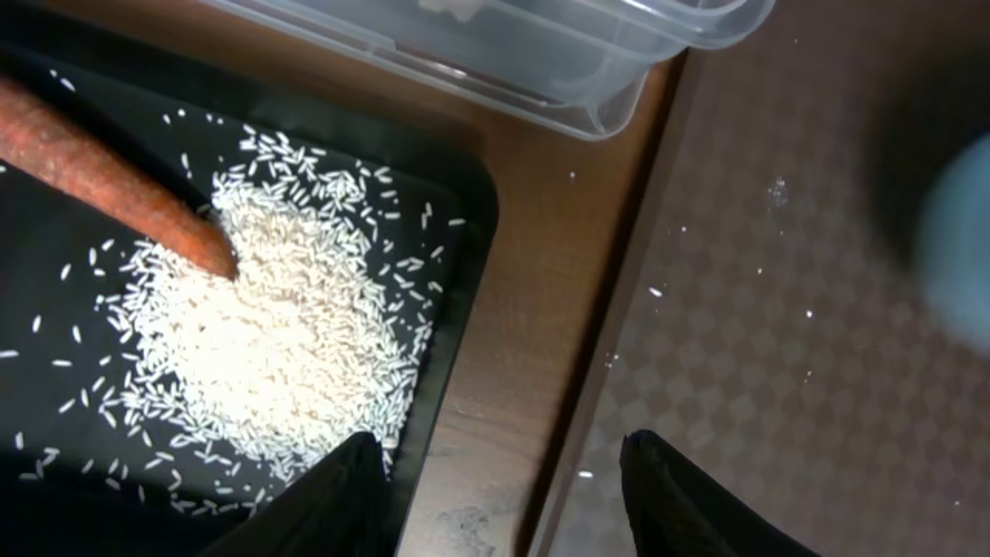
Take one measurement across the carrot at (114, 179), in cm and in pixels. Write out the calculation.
Real size ≈ 2.1 cm
Edges: (95, 208), (126, 163)
Size in pixels = √((126 - 95)² + (208 - 163)²) = 55 px
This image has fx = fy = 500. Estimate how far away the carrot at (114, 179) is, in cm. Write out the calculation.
Depth = focal length · real size / size in pixels = 500 · 2.1 / 55 = 19.1 cm
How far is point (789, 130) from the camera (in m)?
0.251
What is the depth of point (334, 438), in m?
0.220
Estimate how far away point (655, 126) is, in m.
0.242
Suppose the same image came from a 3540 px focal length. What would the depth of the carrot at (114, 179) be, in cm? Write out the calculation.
Depth = focal length · real size / size in pixels = 3540 · 2.1 / 55 = 135.2 cm
